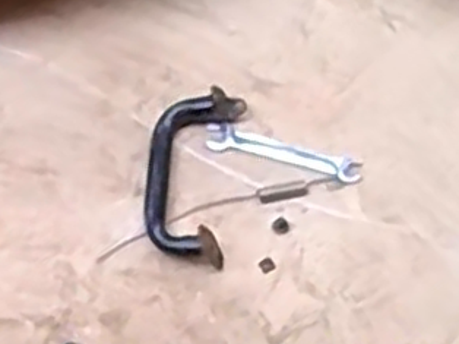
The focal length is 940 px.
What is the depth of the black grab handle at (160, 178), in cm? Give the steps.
Edges: (212, 87), (186, 259)
Real span across the line of sight ≈ 14.2 cm
Span in pixels = sqrt((212 - 186)^2 + (259 - 87)^2) = 174 px
Distance = focal length * real span / span in pixels = 940 * 14.2 / 174 = 76.7 cm
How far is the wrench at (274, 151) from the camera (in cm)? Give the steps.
Edges: (208, 134), (361, 173)
Real span across the line of sight ≈ 13.1 cm
Span in pixels = sqrt((361 - 208)^2 + (173 - 134)^2) = 158 px
Distance = focal length * real span / span in pixels = 940 * 13.1 / 158 = 77.9 cm
